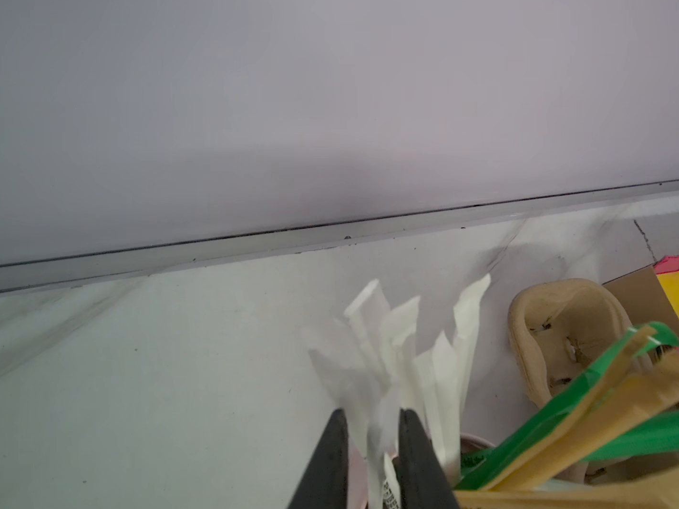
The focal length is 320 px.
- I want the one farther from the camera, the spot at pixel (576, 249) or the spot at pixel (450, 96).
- The spot at pixel (576, 249).
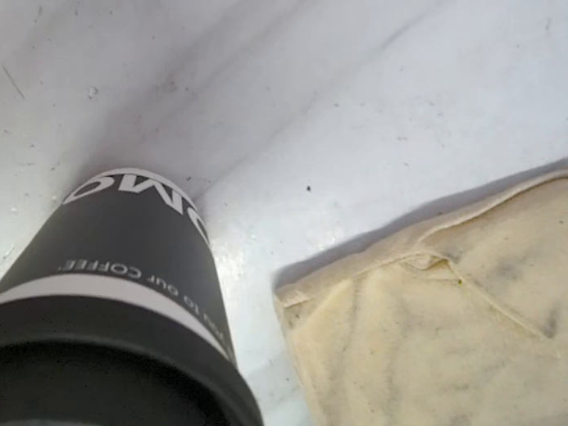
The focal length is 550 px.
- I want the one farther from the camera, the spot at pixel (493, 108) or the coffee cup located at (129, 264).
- The spot at pixel (493, 108).
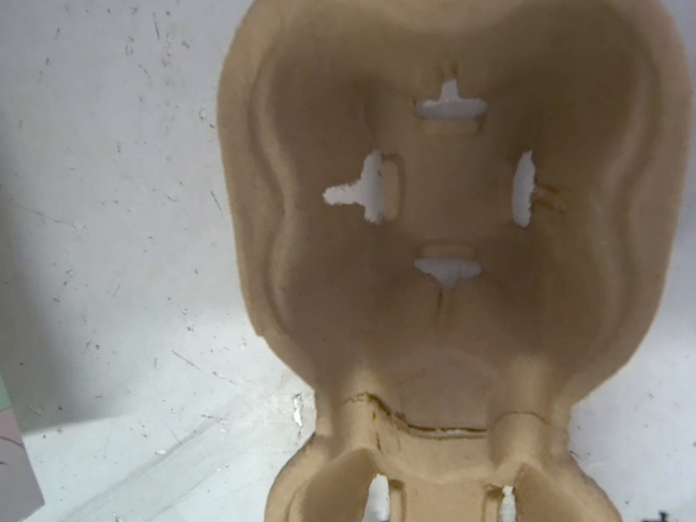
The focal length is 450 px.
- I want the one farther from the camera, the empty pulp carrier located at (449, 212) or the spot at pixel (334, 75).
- The empty pulp carrier located at (449, 212).
